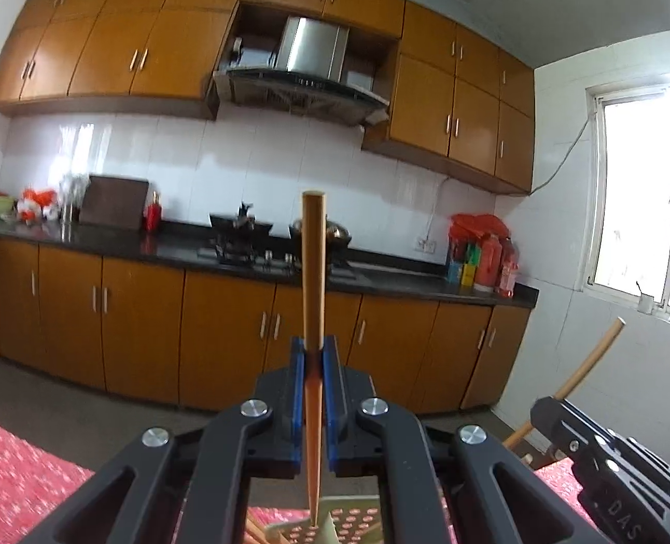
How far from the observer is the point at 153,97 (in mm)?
1137

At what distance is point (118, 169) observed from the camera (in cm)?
143.6

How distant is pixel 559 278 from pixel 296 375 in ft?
6.33

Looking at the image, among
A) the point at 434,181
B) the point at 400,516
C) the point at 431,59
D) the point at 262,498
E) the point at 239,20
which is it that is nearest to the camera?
the point at 400,516

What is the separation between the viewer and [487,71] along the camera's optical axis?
152.9cm

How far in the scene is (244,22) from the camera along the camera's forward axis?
132.0 centimetres

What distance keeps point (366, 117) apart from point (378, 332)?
1093 mm

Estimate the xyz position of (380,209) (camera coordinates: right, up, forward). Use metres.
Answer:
(0.279, 0.378, 1.885)

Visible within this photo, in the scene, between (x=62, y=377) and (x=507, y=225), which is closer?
(x=62, y=377)

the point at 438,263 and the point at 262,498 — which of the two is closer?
the point at 262,498

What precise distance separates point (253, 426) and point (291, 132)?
181.0cm

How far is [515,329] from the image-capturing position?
1654 mm

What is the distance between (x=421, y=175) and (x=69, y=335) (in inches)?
84.18

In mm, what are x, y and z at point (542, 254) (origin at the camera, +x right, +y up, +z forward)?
(1275, 101, 1656)

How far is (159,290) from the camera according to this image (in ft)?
3.67

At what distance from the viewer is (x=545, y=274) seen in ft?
5.30

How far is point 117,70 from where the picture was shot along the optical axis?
102.7cm
